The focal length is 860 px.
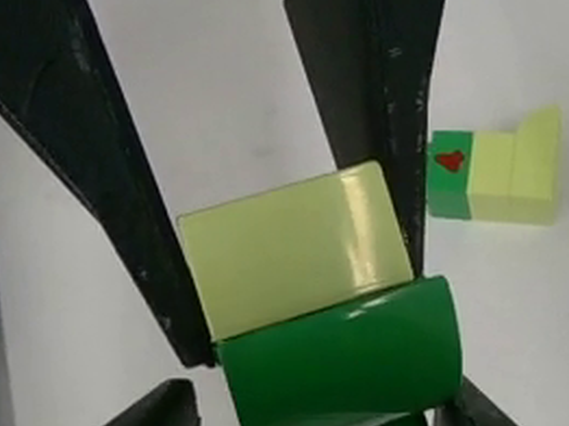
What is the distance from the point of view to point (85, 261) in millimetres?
466

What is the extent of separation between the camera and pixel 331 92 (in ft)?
0.498

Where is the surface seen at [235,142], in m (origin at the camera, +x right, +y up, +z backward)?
(-0.026, 0.037, -0.470)

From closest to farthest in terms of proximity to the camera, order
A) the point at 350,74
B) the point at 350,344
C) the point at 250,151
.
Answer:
1. the point at 350,344
2. the point at 350,74
3. the point at 250,151

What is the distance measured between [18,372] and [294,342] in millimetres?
366

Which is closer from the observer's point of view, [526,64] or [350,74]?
[350,74]

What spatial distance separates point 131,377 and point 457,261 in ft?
0.562

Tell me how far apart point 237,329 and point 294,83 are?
35.8 cm

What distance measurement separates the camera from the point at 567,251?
0.395m

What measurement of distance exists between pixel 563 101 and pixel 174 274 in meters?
0.339

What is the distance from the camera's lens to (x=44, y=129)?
11.4cm

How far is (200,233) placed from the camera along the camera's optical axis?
0.426ft

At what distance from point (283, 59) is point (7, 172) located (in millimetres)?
170

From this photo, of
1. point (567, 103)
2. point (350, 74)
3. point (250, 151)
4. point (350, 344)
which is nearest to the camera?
point (350, 344)

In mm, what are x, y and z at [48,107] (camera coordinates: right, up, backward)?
(-30, 13, -113)

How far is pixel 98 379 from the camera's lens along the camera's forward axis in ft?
1.430

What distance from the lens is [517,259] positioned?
400mm

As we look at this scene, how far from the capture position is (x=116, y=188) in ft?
0.404

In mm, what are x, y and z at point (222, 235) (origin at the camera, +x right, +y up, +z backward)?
(-9, -4, -130)

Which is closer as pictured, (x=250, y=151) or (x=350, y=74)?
(x=350, y=74)

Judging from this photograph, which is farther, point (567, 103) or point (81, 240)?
point (81, 240)

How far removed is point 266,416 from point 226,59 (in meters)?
0.393

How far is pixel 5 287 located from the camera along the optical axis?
1.553 ft
